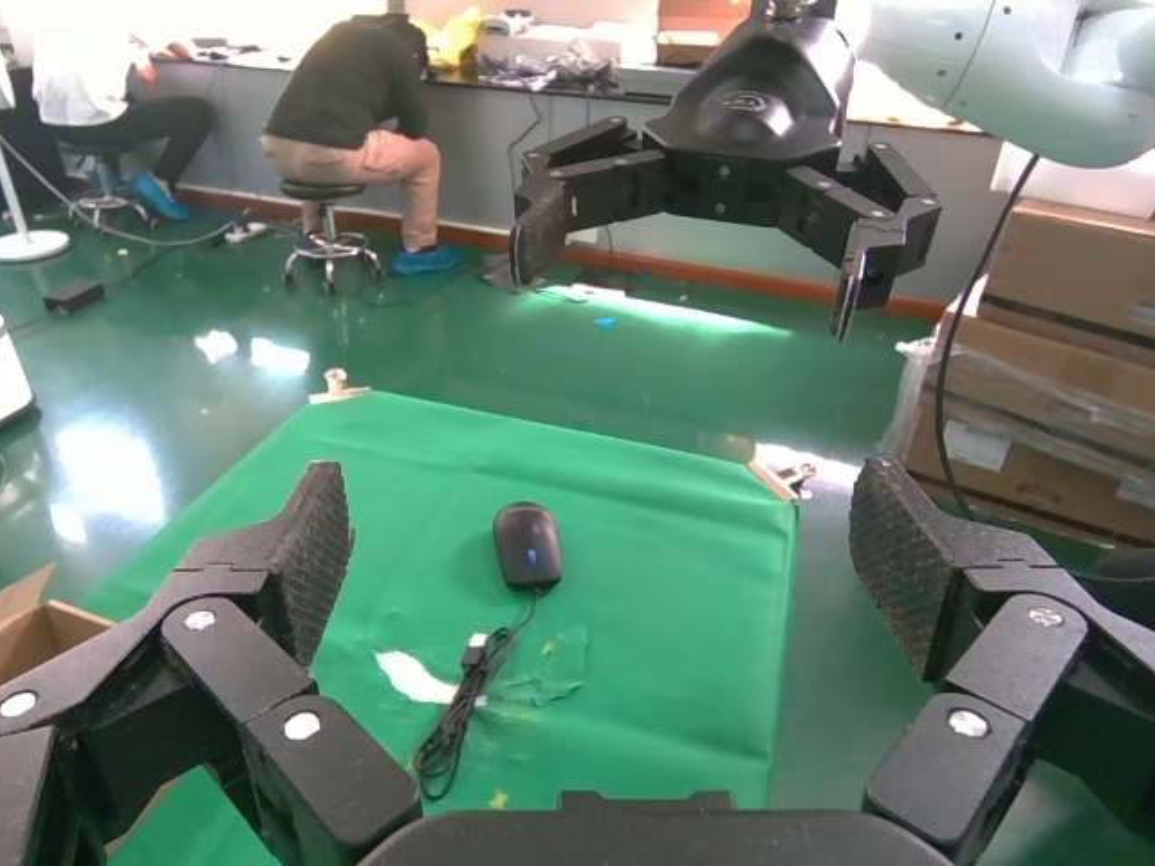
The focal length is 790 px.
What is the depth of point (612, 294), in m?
3.81
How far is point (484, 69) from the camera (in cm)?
389.2
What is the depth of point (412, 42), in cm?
377.9
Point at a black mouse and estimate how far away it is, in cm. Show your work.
Pixel: (527, 545)
Opposite edges: (497, 551), (559, 541)
Size in pixels = sqrt((559 - 497)**2 + (551 - 541)**2) = 63 px
True size ~ 6.1 cm
Depth = focal length * true size / size in pixels = 790 * 6.1 / 63 = 76.5 cm
